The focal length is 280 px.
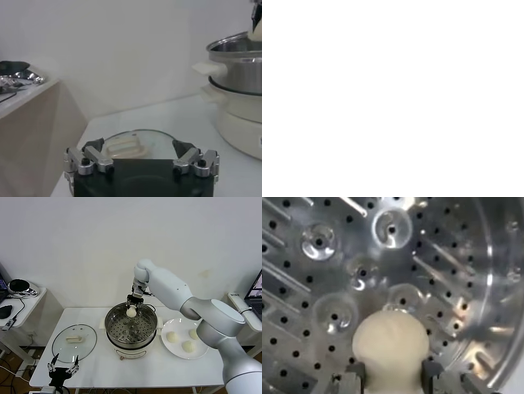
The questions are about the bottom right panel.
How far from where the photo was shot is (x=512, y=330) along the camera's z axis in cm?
26.6

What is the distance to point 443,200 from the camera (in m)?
0.296

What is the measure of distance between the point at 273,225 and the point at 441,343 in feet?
0.680

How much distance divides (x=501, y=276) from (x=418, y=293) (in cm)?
9.0

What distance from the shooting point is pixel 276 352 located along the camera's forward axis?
266 mm

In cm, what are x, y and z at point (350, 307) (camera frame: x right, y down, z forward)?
(-4.3, 1.2, 28.0)

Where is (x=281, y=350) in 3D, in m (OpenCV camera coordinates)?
(-0.108, 0.053, 0.267)

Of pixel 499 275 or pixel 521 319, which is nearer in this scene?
pixel 521 319

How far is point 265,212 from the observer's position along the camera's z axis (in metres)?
0.249

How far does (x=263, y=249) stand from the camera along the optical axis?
25.2 cm

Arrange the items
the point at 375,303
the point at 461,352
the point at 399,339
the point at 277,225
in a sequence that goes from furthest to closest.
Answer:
the point at 461,352 > the point at 375,303 > the point at 277,225 > the point at 399,339

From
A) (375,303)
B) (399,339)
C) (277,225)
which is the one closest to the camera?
(399,339)

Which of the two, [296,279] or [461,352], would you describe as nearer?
[296,279]

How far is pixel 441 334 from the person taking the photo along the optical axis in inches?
12.24

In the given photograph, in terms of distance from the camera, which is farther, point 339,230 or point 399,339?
point 339,230

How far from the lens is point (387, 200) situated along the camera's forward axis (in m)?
0.279

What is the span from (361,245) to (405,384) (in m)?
0.136

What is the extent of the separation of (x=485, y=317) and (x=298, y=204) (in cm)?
22.1

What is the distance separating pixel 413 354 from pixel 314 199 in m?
0.166

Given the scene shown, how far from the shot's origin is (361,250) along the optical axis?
277 mm

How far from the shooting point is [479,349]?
0.290 m

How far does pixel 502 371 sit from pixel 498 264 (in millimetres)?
112

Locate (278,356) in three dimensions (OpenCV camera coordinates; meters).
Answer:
(-0.111, 0.059, 0.267)
